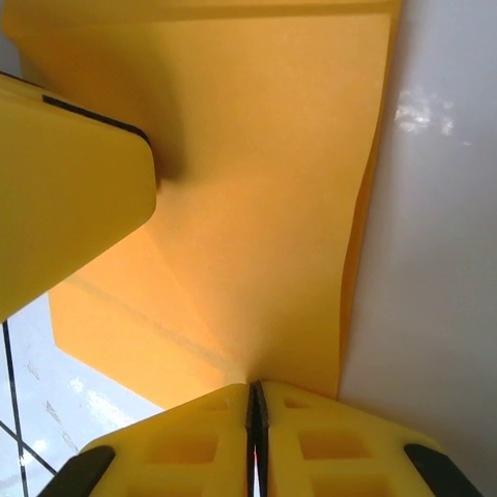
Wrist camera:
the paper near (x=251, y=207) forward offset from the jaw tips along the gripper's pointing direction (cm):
0.6
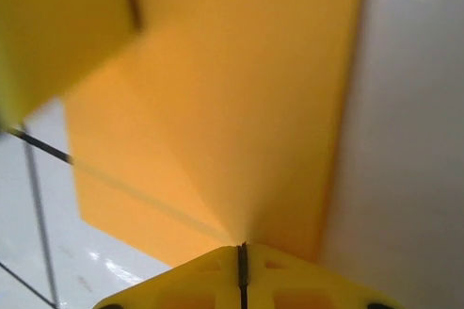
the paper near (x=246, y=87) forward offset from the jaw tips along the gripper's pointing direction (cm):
1.4
